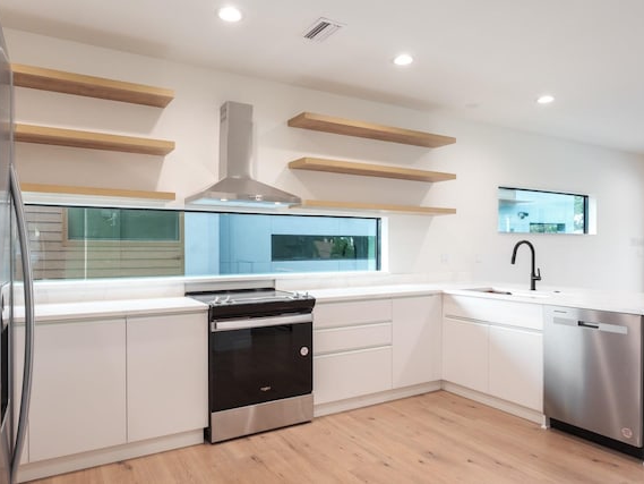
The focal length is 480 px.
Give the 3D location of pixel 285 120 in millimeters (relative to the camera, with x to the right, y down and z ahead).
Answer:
(-294, -978, 3860)

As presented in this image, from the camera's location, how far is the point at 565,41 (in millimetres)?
3087

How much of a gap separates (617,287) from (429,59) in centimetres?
477

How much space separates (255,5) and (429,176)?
226 cm

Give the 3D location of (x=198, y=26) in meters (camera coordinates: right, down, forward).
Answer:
(-0.74, -1.28, 2.84)

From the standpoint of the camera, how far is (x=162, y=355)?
2.74 m

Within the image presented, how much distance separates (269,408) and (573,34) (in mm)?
3010

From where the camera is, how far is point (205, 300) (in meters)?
3.04

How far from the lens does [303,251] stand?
409 centimetres

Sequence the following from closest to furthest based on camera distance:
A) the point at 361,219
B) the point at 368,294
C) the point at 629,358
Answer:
the point at 629,358 → the point at 368,294 → the point at 361,219

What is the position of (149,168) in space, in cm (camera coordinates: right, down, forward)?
(-119, -51, 329)

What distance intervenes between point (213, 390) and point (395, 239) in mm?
2261

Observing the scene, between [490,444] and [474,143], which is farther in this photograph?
[474,143]

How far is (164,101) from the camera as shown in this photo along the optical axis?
3.14m

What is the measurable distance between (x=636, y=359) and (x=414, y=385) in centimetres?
161

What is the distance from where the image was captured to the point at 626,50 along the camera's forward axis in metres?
3.23

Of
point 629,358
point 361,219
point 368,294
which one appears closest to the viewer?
point 629,358

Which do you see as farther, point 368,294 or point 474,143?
point 474,143

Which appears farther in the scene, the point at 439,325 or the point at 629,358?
the point at 439,325

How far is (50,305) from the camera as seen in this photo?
9.29ft

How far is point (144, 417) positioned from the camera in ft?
8.82

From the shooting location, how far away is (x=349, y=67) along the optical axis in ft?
11.5

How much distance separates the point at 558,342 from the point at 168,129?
117 inches
